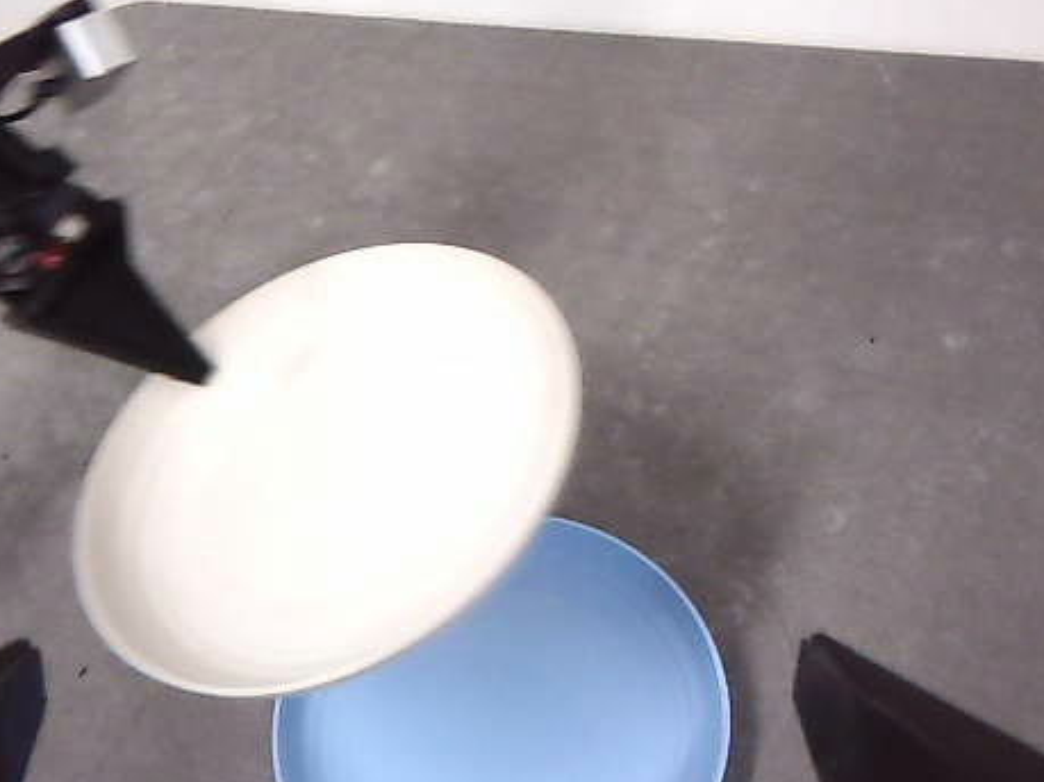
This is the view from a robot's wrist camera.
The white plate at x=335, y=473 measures 195 mm across.
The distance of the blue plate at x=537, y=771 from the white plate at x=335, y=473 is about 169 mm.
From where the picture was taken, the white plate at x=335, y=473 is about 381 mm away.
